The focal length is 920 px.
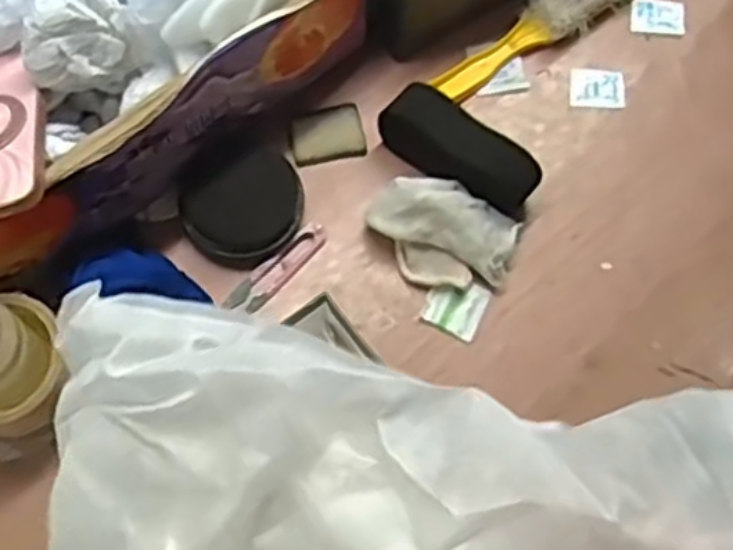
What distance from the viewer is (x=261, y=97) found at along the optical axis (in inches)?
28.27

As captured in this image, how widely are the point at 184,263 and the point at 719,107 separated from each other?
17.67 inches

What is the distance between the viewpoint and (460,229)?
0.681 m

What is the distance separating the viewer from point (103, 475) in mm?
367

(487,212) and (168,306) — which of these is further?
(487,212)

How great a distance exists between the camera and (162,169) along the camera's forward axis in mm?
684

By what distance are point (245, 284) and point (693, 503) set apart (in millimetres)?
401

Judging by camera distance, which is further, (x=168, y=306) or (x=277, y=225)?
(x=277, y=225)

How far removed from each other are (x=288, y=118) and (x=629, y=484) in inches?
17.76

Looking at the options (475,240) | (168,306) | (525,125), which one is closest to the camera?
(168,306)

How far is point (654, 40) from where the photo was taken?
2.583ft

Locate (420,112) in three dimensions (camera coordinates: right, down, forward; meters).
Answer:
(0.041, -0.122, 0.693)

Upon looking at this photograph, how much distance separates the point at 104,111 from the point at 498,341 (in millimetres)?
333

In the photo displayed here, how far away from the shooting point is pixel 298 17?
64.2cm

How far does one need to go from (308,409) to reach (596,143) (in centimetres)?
47.1

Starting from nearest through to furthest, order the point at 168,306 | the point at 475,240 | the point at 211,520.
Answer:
1. the point at 211,520
2. the point at 168,306
3. the point at 475,240

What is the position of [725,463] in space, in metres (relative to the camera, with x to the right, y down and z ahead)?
(0.149, 0.078, 0.387)

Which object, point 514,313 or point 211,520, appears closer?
point 211,520

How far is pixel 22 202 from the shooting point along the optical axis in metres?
0.554

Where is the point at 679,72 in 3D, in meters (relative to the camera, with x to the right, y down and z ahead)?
(0.261, -0.168, 0.770)

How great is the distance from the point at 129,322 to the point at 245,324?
0.181 feet

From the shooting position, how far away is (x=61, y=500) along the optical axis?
37.0 cm

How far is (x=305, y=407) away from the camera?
368mm
